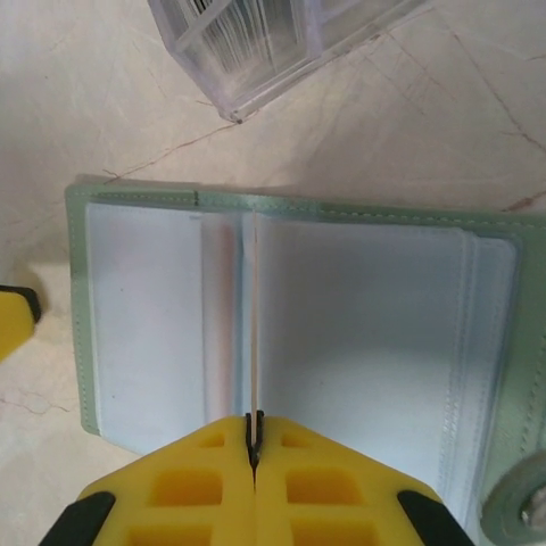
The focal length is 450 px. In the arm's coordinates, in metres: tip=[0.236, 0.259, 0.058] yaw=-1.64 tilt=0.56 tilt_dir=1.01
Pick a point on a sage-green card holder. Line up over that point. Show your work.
Sage-green card holder: pixel (407, 324)
Going straight down, the gripper lands at: (324, 370)
Error right in the image ≈ 0.021 m
Error up in the image ≈ 0.015 m
Image right, in the arm's axes = (cos(yaw), sin(yaw)) = (cos(-1.64), sin(-1.64)) = (-0.069, -0.998)
Image up, in the arm's axes = (-sin(yaw), cos(yaw)) = (0.998, -0.069)
Move = error right * image right + error up * image up = 0.021 * (-0.069, -0.998) + 0.015 * (0.998, -0.069) = (0.014, -0.022) m
Goal = tip + move = (0.236, 0.259) + (0.014, -0.022) = (0.250, 0.237) m
Distance to move = sqrt(0.014^2 + (-0.022)^2) = 0.026 m
Lined up already (within 0.02 m)? 0.026 >= 0.02, so no
